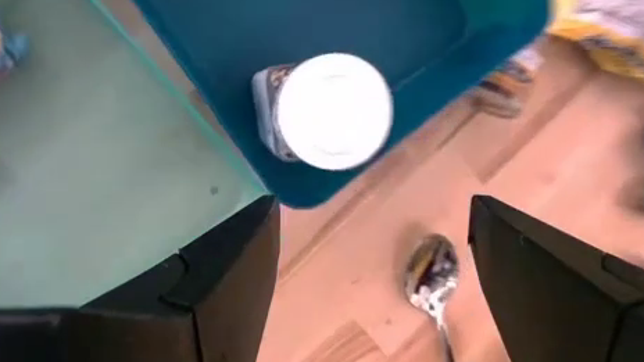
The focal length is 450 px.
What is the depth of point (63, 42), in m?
0.24
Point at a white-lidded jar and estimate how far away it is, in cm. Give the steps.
Location: (324, 100)
Opposite edges: (314, 58), (336, 169)
Size in the image = sqrt((336 - 314)^2 + (169 - 58)^2) = 113 px
Real size: about 4.3 cm
Depth = focal length * real size / size in the image = 450 * 4.3 / 113 = 17.1 cm
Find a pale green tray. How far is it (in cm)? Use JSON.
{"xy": [64, 176], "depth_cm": 24.6}
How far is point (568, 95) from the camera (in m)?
0.33
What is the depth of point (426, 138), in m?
0.30
